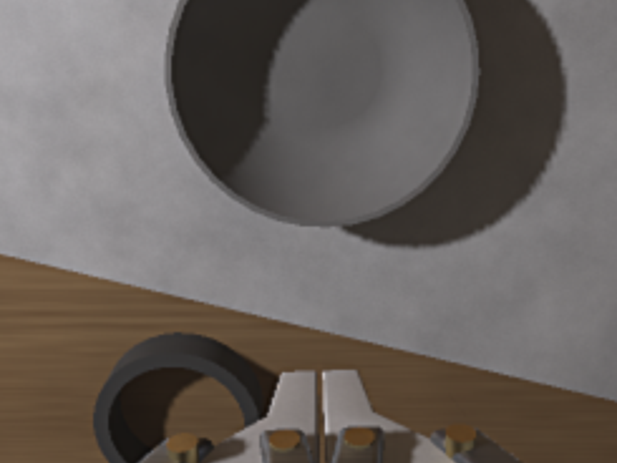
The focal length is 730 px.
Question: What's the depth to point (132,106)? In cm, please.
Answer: 37.4 cm.

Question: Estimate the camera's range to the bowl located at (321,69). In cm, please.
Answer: 36.1 cm.

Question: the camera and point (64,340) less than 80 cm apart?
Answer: Yep.

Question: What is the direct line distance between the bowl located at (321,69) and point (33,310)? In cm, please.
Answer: 21.0 cm.

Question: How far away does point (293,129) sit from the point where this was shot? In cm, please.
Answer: 37.1 cm.

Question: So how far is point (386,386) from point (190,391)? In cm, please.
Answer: 11.5 cm.

